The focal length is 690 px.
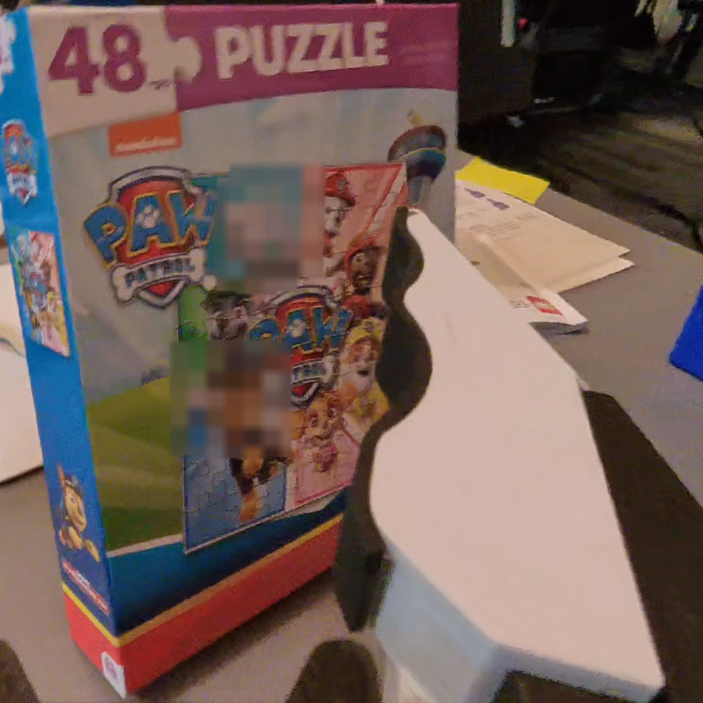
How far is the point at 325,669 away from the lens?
65 millimetres

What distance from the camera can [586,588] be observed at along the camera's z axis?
76 millimetres

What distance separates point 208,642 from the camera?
248mm

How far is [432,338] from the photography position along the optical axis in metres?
0.105

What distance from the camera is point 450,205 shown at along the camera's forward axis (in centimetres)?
30.0

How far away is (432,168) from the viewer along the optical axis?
0.284 meters
